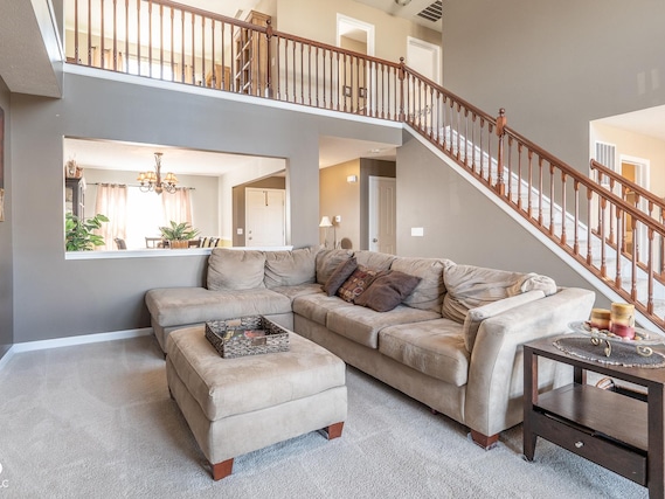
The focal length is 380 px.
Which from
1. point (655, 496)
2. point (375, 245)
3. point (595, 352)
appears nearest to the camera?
point (655, 496)

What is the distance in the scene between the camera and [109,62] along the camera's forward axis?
25.5 ft

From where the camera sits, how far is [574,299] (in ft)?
7.50

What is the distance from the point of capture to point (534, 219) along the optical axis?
13.4ft

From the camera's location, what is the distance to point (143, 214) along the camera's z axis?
8695 mm

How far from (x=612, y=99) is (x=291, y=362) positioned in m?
4.89

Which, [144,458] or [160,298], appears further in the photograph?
[160,298]

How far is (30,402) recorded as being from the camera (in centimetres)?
246

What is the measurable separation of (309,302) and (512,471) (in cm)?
213

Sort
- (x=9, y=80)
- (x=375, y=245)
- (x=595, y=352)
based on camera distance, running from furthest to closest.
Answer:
(x=375, y=245) → (x=9, y=80) → (x=595, y=352)

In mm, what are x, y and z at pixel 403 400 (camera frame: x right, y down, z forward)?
(473, 1006, 2579)

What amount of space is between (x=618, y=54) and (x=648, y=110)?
28.8 inches

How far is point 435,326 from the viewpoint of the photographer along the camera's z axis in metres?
2.64

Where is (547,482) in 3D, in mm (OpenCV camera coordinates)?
(960, 1041, 1755)

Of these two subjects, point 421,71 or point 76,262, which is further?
point 421,71

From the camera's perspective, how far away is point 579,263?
3564mm

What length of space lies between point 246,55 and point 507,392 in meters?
6.38

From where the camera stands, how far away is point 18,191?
345 centimetres

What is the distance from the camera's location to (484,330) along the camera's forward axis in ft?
6.48

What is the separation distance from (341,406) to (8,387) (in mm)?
2470

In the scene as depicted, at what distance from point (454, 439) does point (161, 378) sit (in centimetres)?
213

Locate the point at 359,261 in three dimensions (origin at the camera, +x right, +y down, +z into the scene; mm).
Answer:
(278, 123, 4041)

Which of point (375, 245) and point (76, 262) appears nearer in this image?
point (76, 262)
